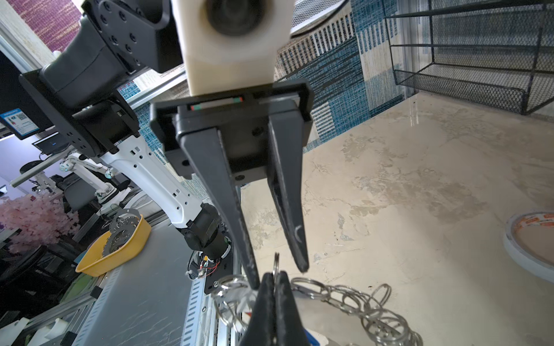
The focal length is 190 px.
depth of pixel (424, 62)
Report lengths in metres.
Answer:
0.610 metres
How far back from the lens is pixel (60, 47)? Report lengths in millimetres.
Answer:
527 millimetres
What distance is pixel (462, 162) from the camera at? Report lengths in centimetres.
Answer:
40.9 centimetres
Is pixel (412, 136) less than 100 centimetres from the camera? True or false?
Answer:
true
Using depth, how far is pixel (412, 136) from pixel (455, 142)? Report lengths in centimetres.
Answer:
9.4 centimetres
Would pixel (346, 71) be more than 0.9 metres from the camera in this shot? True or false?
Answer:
false
